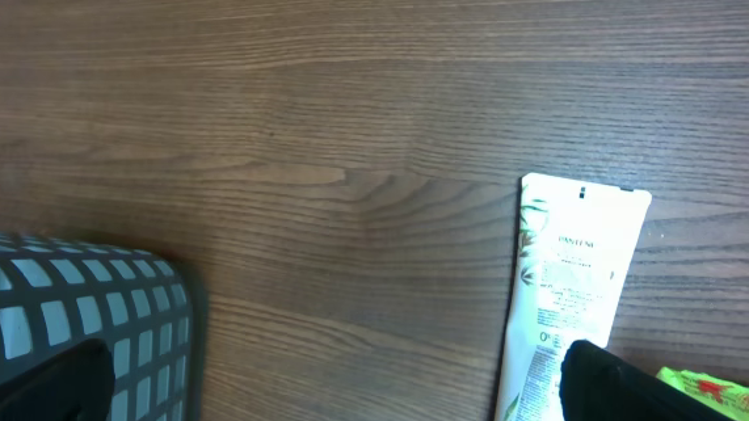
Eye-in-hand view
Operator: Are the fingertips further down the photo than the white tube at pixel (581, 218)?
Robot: Yes.
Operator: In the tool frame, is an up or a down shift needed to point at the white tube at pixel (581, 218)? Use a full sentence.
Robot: In gripper coordinates, pointing straight at the white tube at pixel (581, 218) requires the gripper to move down.
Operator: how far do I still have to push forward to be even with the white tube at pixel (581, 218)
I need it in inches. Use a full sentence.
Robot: Along the tool axis, the white tube at pixel (581, 218) sits beyond the tool tip by 7.0 inches.
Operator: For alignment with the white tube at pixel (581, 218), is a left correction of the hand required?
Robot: No
